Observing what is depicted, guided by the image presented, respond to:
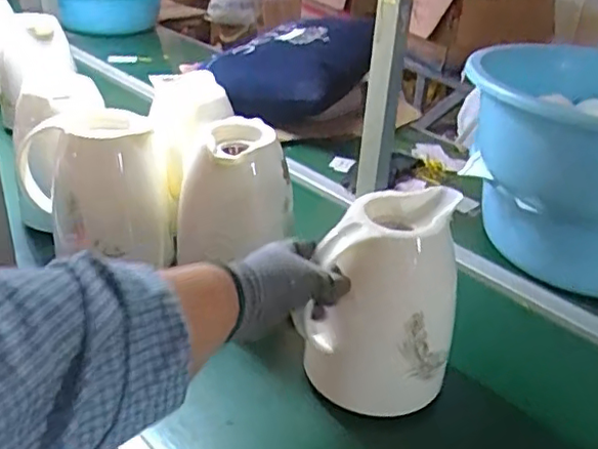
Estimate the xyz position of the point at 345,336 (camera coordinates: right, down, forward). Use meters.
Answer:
(0.044, 0.105, 0.603)

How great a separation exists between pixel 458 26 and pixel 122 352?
2297mm

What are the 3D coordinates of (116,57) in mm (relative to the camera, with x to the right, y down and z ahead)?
(-360, -327, 1265)

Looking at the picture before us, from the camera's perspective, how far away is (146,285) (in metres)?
0.365

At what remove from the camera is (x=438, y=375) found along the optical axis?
2.051 ft

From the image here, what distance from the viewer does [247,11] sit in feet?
9.292

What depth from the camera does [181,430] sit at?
578mm

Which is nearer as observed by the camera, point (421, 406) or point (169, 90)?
point (421, 406)

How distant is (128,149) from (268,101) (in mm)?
366

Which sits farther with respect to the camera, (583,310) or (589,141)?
(583,310)

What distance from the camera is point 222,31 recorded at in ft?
9.055

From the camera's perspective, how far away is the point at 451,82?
251.7cm

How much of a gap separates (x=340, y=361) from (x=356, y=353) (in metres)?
0.018

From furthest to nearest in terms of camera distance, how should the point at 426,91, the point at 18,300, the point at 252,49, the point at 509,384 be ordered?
the point at 426,91, the point at 252,49, the point at 509,384, the point at 18,300

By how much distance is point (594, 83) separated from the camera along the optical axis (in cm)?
87.0

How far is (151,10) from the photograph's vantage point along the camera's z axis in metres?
1.389

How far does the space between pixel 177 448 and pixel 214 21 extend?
2325mm

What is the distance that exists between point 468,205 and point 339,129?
274 mm

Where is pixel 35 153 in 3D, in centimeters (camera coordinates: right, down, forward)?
(-30.0, -8.1, 72.9)

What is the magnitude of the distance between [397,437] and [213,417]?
180 mm

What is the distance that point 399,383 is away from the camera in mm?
611

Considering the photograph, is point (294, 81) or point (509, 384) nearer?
point (509, 384)

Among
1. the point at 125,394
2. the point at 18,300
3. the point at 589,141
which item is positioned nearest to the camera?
the point at 18,300
